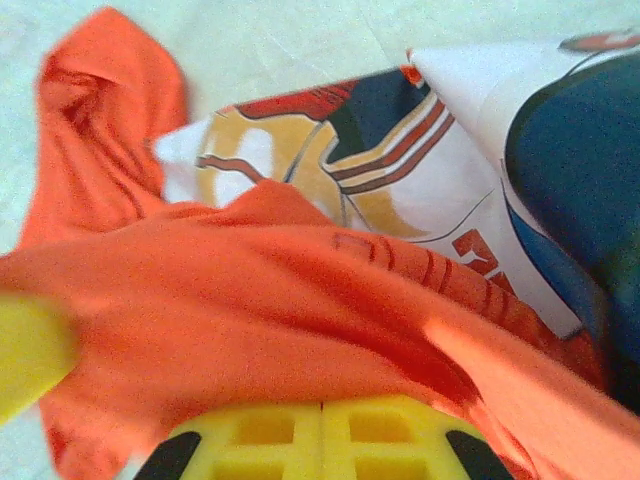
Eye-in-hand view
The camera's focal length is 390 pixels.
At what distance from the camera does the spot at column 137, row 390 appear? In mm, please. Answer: Its depth is about 74 mm.
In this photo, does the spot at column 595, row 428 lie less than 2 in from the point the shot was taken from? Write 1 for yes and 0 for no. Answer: 0
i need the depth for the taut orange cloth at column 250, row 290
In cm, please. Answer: It's roughly 7.9 cm from the lens.
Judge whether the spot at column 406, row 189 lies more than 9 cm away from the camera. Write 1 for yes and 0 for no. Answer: 1
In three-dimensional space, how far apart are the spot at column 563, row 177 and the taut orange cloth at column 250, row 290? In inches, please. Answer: roughly 3.0 in
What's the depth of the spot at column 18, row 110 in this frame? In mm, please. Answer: Close to 337 mm.
